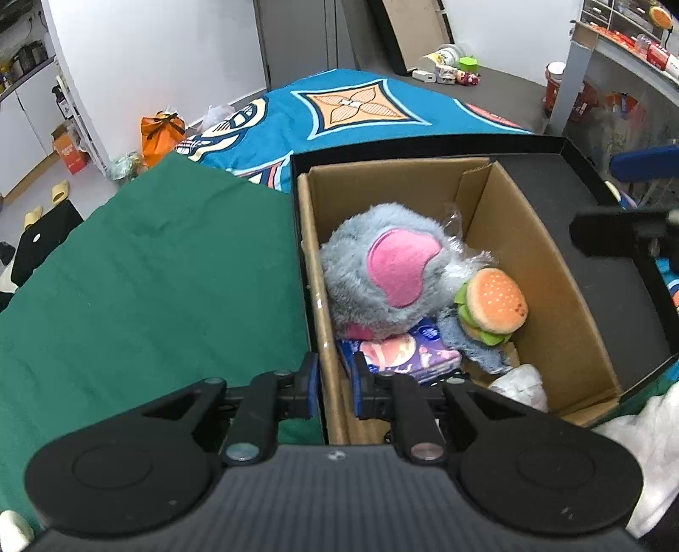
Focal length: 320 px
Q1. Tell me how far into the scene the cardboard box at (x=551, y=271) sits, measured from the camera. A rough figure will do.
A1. 0.16 m.

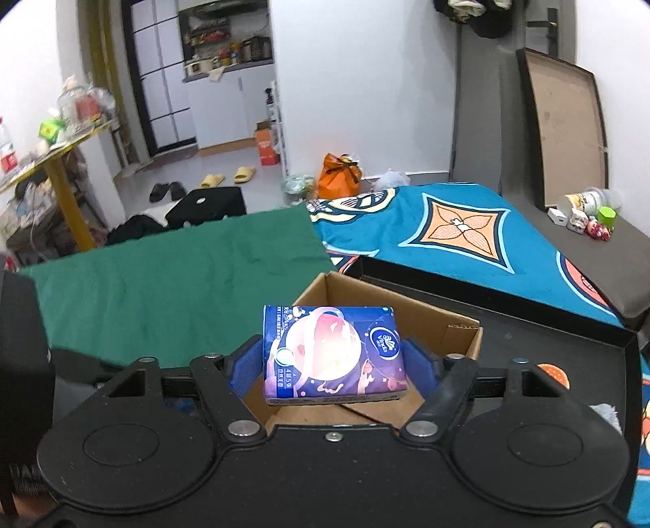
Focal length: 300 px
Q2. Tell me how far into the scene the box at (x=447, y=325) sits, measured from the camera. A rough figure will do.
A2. 0.23 m.

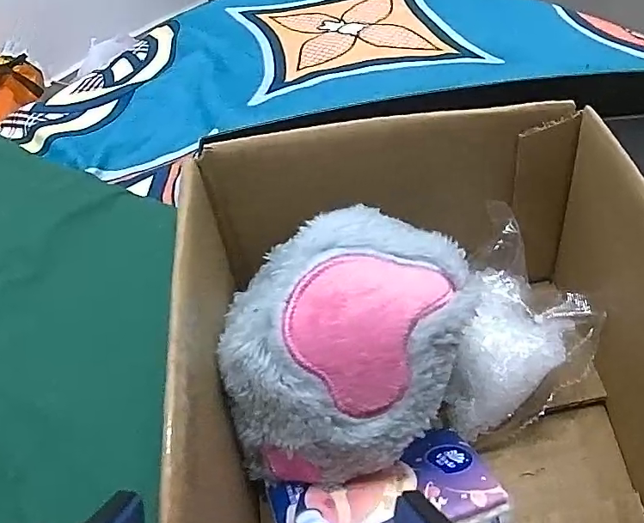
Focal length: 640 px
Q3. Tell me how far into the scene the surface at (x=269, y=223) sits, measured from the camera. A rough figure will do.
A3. 0.24 m.

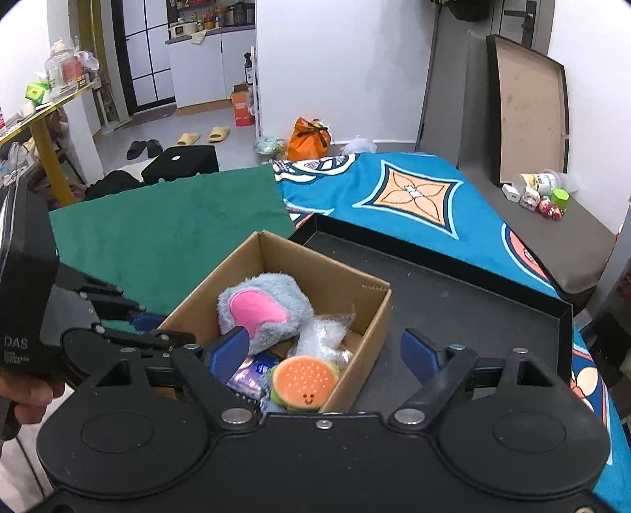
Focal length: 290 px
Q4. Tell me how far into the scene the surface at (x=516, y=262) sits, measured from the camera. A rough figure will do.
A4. 0.39 m.

